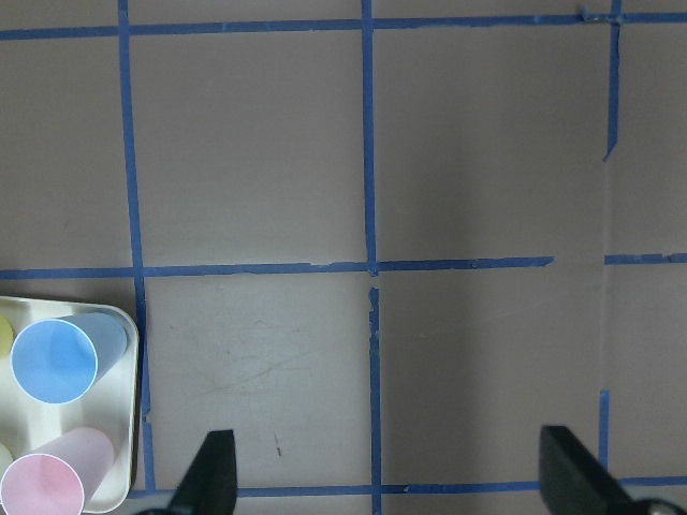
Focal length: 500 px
Projected onto the approach axis, the distance from the fingertips to the cup @ (62, 354) comes to 31.6 cm.
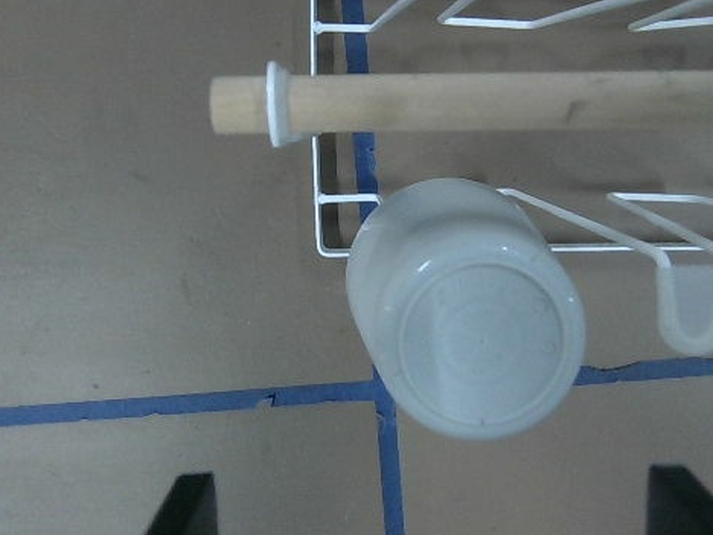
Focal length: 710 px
Projected onto the approach axis, the distance from the fingertips to the wooden dowel @ (681, 99) comes to 1.2 cm.
